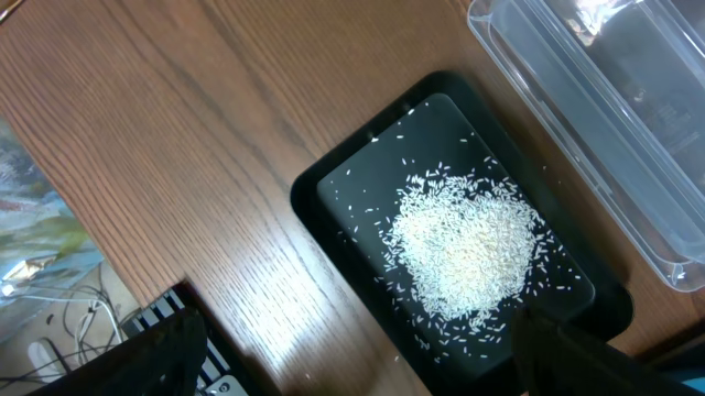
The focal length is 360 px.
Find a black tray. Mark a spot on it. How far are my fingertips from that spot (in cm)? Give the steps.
Where the fingertips would meet: at (351, 325), depth ≈ 9.5 cm
Black tray: at (436, 127), depth ≈ 34.2 cm
Ahead = object depth - fingertip depth = 34.2 - 9.5 = 24.7 cm
Right of the fingertips ≈ 7.9 cm
Down from the fingertips ≈ -10.2 cm
Total distance = √(ahead² + right² + down²) = √(24.7² + 7.9² + (-10.2)²) = 27.9 cm
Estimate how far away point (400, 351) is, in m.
0.343
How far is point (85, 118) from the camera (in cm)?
39.2
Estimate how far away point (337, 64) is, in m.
0.353
